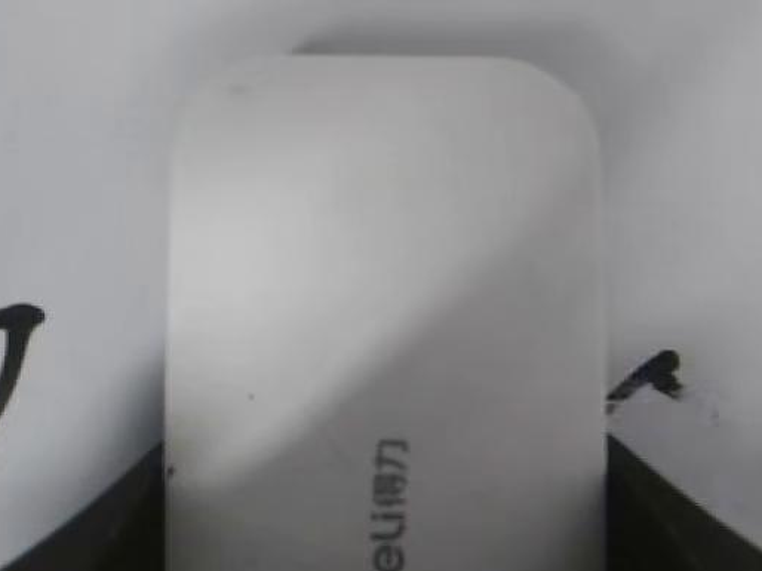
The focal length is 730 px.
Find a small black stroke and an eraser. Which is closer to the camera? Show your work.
Small black stroke: at (650, 371), depth ≈ 13.9 cm
Eraser: at (384, 371), depth ≈ 10.0 cm
Comparison: 10.0 < 13.9
Answer: eraser
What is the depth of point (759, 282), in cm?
14.1
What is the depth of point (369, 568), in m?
0.101
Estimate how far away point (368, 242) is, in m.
0.101
